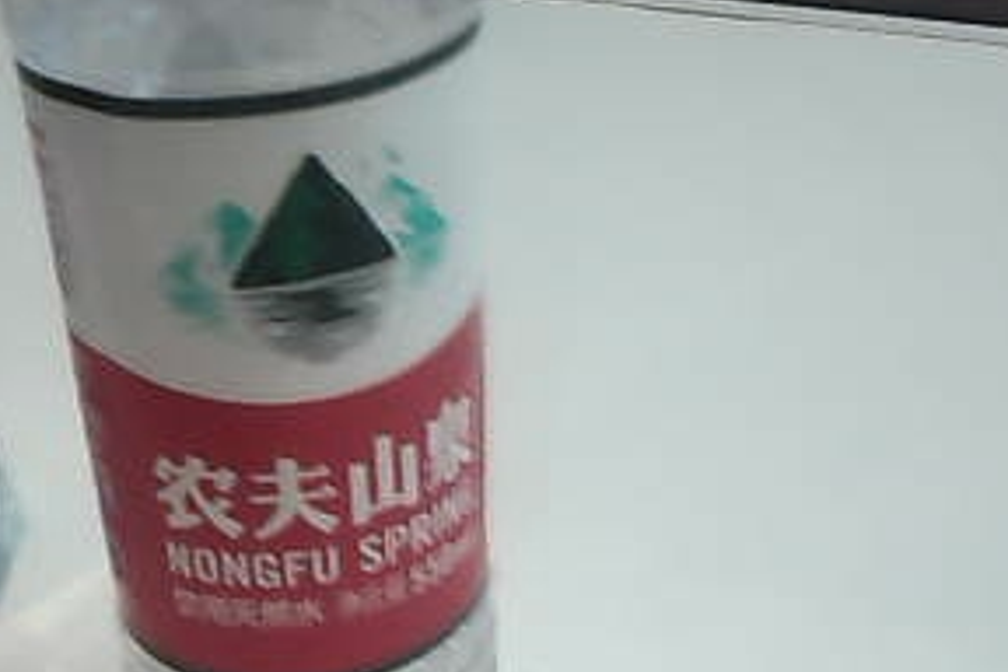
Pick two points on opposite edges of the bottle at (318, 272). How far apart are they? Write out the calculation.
Real size ≈ 5.5 cm
Opposite edges: (62, 275), (478, 271)
Apparent size = sqrt((478 - 62)^2 + (275 - 271)^2) = 416 px
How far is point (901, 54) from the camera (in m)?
0.55
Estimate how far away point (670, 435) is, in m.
0.36
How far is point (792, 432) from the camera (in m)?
0.35
